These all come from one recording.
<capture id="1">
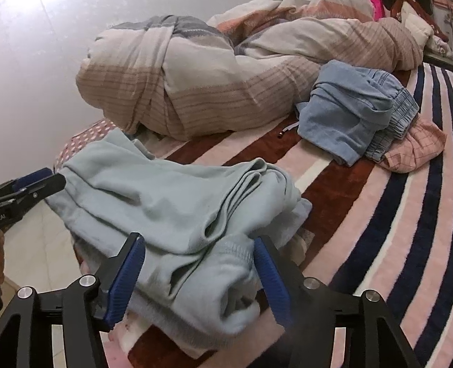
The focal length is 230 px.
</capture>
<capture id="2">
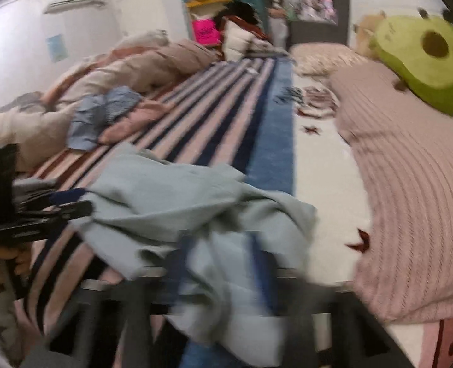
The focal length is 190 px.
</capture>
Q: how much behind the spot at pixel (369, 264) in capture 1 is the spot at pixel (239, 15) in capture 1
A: 0.300 m
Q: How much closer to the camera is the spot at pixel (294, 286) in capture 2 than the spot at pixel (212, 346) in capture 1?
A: 0.068 m
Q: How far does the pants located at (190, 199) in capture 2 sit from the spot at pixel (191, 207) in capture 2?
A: 0.013 m
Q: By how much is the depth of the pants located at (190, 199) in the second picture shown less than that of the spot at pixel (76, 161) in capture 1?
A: 0.071 m
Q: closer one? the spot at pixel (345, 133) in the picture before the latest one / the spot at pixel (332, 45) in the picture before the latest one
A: the spot at pixel (345, 133) in the picture before the latest one
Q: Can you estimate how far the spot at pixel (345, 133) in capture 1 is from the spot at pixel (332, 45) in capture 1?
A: 0.307 m
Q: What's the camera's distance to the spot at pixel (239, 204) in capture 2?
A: 0.179 m
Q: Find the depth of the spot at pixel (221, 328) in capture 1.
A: 0.098 m
